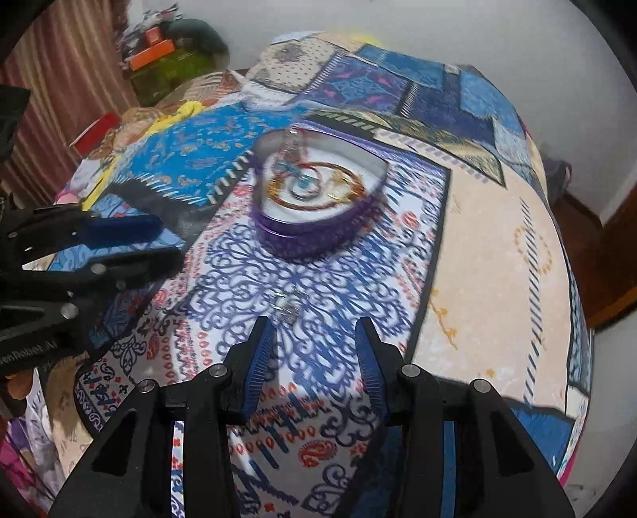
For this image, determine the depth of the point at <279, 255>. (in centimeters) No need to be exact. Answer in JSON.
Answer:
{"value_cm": 15}
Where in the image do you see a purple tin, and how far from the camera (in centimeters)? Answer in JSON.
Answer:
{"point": [318, 222], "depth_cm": 13}
